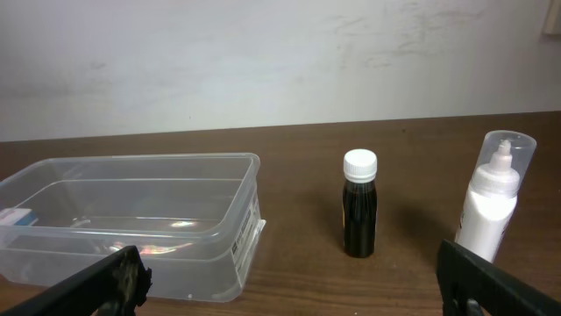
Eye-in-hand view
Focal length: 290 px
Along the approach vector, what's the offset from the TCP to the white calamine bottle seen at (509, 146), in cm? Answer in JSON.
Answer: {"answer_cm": 11.1}
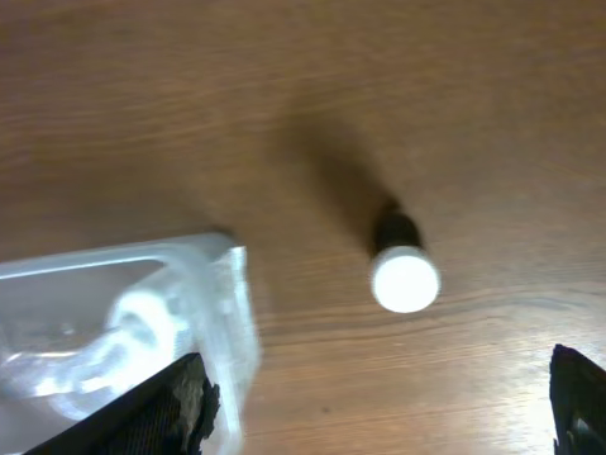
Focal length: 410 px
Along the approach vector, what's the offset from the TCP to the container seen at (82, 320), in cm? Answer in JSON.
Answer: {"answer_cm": 18.9}
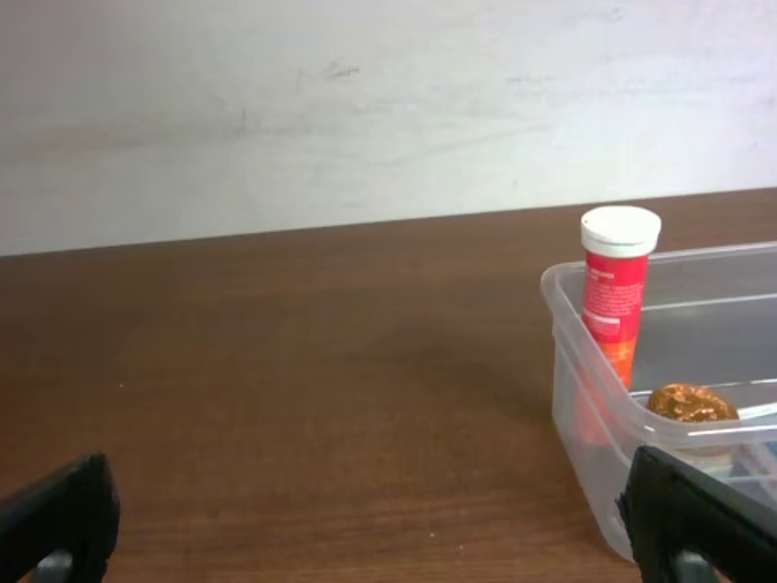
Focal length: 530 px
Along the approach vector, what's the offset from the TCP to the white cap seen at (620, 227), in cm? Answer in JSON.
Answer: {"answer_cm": 16.0}
